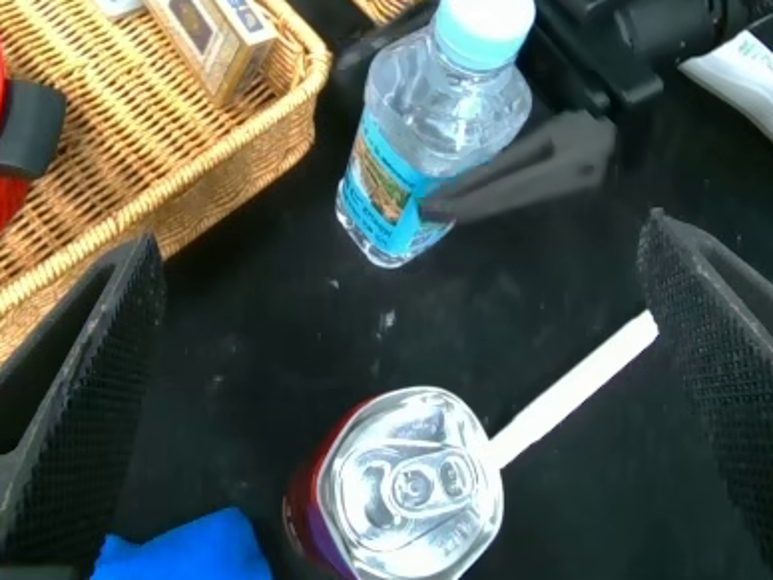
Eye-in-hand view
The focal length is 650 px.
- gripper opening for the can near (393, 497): 5.1 cm.
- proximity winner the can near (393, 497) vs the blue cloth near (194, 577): The can.
